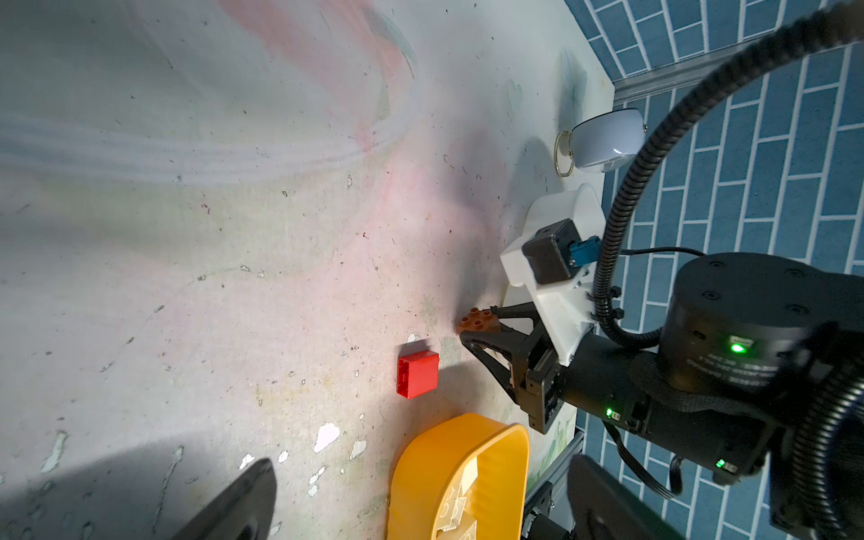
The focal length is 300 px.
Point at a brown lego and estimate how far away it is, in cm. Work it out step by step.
Location: (478, 321)
Edge pixels: (460, 320), (498, 319)
Size in the image = sqrt((498 - 460)^2 + (320 - 319)^2) = 38 px
Physical size ≈ 3.8 cm
Distance from the camera = focal length * physical size / size in the image = 300 * 3.8 / 38 = 30.0 cm
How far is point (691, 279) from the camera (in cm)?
15.1
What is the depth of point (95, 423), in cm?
13.9
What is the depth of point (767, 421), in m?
0.142
